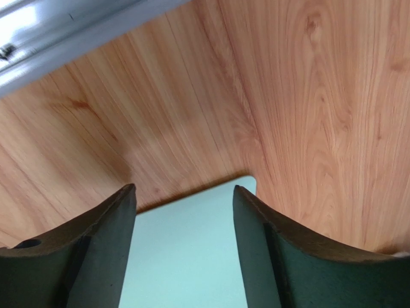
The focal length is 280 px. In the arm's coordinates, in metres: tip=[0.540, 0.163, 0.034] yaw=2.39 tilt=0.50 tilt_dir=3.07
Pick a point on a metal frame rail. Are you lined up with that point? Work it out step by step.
Metal frame rail: pixel (4, 58)
Going straight down, the gripper lands at: (172, 174)
Offset right in the image: about -0.066 m
Offset up in the image: about 0.072 m
Image right, in the arm's axes = (cos(yaw), sin(yaw)) = (cos(2.39), sin(2.39)) = (-0.731, 0.683)
Image up, in the arm's axes = (-sin(yaw), cos(yaw)) = (-0.683, -0.731)
Move = offset right * image right + offset up * image up = -0.066 * (-0.731, 0.683) + 0.072 * (-0.683, -0.731) = (-0.001, -0.098) m
Goal = tip + move = (0.540, 0.163) + (-0.001, -0.098) = (0.539, 0.065) m
Distance to move = sqrt((-0.001)^2 + (-0.098)^2) = 0.098 m
Lined up (within 0.02 m)? 0.098 >= 0.02, so no
